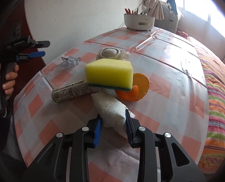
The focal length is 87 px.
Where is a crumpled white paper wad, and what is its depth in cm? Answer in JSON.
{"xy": [110, 106], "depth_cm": 10.0}
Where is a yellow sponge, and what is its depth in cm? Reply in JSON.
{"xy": [110, 73], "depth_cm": 9.6}
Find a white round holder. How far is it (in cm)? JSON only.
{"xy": [138, 23], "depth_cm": 39.3}
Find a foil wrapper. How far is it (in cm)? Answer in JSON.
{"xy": [71, 61], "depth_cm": 24.1}
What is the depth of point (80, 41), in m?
0.553
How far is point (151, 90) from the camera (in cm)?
16.6
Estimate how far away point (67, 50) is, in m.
0.505
